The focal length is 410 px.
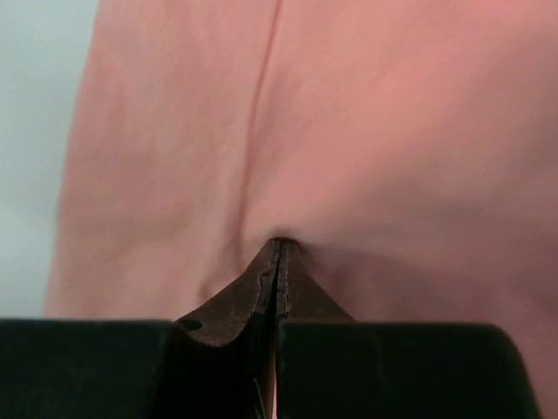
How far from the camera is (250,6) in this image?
12.7 centimetres

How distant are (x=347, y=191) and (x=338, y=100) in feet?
0.09

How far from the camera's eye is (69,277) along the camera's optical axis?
19.8 centimetres

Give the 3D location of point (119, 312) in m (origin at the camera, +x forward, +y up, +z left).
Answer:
(0.190, -0.047, 0.072)

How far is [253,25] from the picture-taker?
12.8cm

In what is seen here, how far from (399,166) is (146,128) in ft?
0.31

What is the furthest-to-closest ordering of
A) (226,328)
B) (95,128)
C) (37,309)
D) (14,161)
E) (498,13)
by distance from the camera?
(37,309) > (14,161) > (95,128) > (498,13) > (226,328)

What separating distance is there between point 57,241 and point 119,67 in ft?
0.29

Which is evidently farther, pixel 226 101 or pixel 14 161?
pixel 14 161

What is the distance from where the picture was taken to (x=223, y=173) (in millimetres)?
147

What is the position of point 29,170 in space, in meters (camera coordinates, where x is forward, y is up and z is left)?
(0.202, 0.019, 0.120)

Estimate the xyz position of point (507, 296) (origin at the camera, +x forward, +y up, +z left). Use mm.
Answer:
(129, -28, -73)

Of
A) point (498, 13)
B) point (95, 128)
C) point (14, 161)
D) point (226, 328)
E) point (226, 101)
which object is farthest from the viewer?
point (14, 161)

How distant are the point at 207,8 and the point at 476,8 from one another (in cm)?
8.3

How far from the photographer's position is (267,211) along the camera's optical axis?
14.2cm

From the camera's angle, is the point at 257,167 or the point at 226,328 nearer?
the point at 226,328

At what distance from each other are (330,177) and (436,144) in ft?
0.11

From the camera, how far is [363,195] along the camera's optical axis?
12.6cm

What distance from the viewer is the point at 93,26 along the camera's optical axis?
0.16 m

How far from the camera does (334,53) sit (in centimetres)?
12.2

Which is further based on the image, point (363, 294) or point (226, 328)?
point (363, 294)

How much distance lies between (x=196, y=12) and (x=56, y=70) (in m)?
0.08

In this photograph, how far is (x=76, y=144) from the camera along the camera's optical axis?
0.17 m
